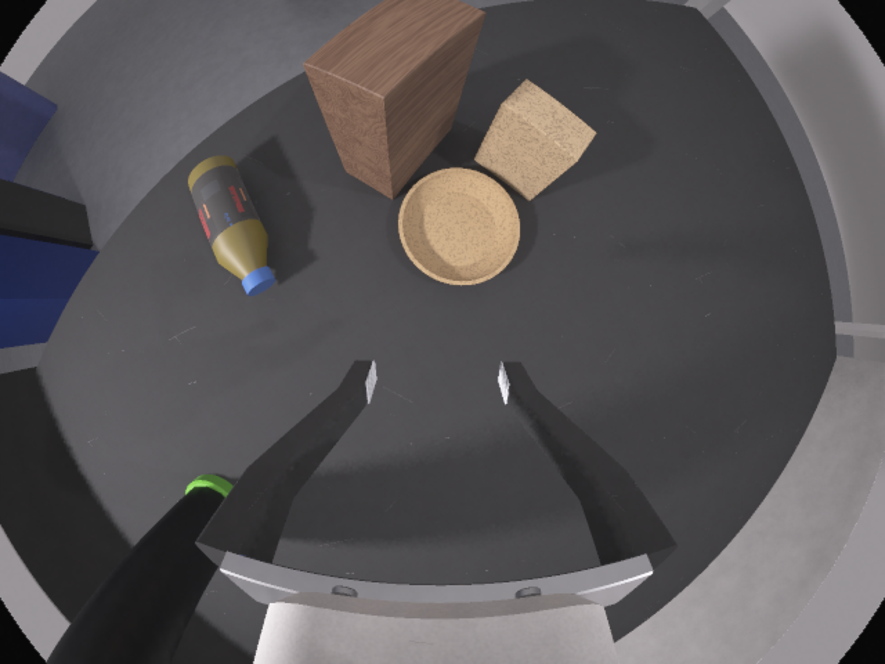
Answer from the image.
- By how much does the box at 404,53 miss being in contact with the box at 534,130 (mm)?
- 41 millimetres
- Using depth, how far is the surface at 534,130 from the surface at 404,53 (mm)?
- 119 millimetres
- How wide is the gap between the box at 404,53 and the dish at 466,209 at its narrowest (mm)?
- 12 millimetres
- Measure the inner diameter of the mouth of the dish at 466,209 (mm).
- 108 millimetres
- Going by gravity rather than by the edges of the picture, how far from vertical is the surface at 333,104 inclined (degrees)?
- 0°
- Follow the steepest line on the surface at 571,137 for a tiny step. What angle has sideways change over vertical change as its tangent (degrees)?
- 90°
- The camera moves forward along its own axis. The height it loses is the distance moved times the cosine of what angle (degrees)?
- 8°
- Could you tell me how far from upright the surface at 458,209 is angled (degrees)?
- 90°
